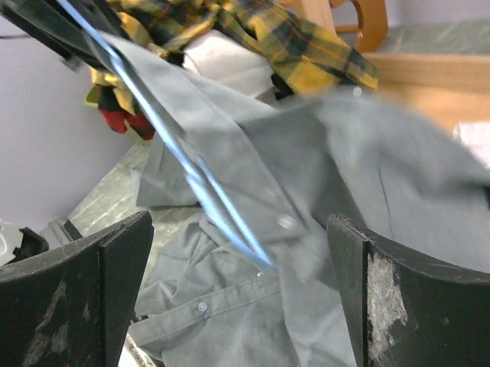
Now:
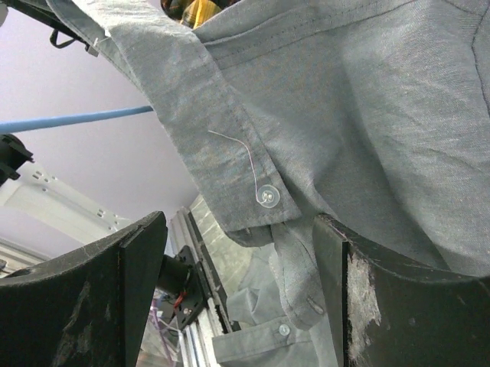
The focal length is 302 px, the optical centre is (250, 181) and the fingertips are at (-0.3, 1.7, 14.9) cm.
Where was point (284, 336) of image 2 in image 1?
[202, 312]
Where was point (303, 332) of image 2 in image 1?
[220, 305]
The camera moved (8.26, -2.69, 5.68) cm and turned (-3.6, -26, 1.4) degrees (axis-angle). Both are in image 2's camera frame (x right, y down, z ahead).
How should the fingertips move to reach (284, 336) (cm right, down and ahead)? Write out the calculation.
Same point in image 1: (202, 312)
Lens distortion: small
With the camera's turn undone = (202, 312) rotated by (3.6, 26, -1.4) degrees = (345, 293)
Shift in x = 345 - 284 = 61 px
Pixels from centre = 345 - 250 = 95 px
Depth = (focal length × move right - pixels from centre × move ahead) / shift = (302 × 8.26 - 95 × 5.68) / 61 = (2494.52 - 539.6) / 61 = 1954.92 / 61 = 32.0 cm
Right of the camera ≈ 3.6 cm
Down from the camera ≈ 16.6 cm
Offset = (right, down, depth) - fingertips = (3.6, 16.6, 32.0) - (-0.3, 1.7, 14.9) = (3.9, 14.9, 17.1) cm
Is that point where the fingertips would close? no
